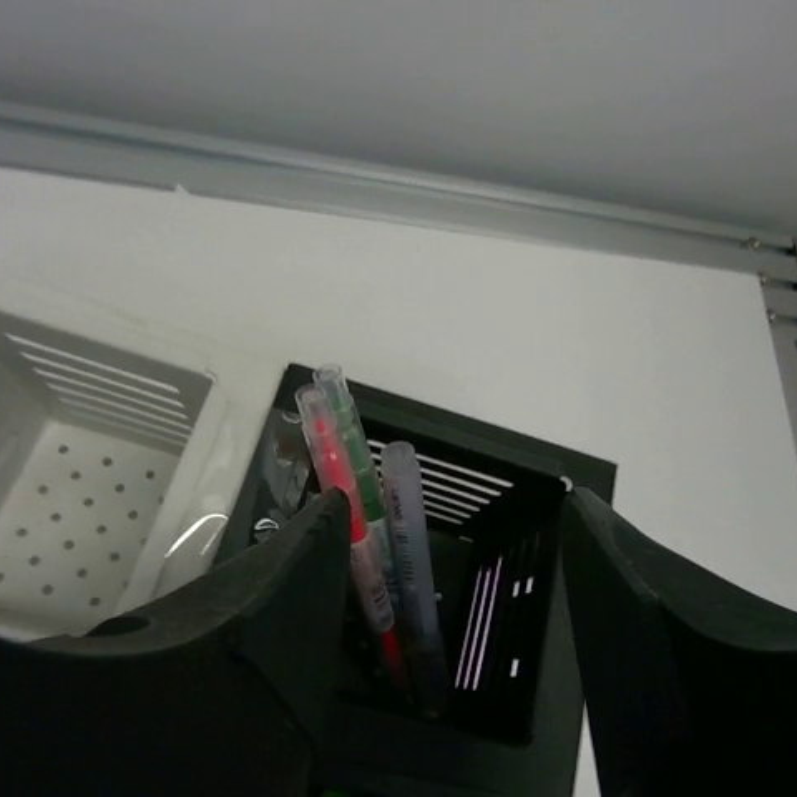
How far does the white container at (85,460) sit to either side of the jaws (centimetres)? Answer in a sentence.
To be in line with the white container, the fingertips should slide 14.9 centimeters to the left.
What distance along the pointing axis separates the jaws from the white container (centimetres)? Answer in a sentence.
To be level with the white container, the gripper must still advance 7.5 centimeters.
